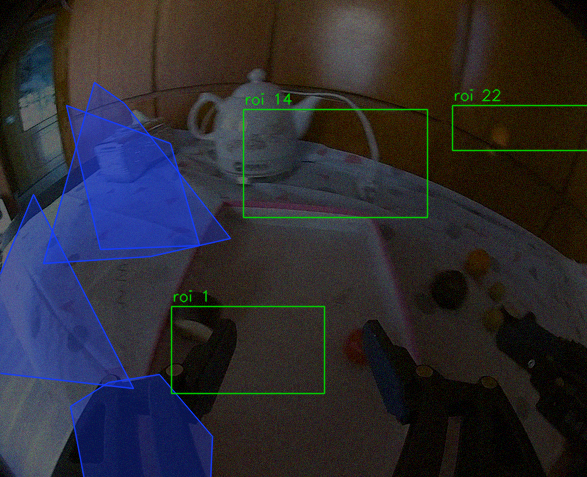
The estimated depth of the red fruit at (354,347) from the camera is 0.156 m.
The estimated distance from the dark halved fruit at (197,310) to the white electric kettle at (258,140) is 0.284 m.
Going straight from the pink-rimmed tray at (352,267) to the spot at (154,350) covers 0.206 m.
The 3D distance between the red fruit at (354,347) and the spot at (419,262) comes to 0.172 m.
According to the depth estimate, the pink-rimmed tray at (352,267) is 0.252 m from the camera.
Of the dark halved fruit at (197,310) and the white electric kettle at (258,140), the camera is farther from the white electric kettle.
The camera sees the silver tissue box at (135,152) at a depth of 0.392 m.
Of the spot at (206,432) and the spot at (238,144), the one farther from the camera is the spot at (238,144).
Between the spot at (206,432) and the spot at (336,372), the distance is 0.107 m.
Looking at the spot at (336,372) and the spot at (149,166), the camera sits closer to the spot at (336,372).
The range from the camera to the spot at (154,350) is 0.130 m.
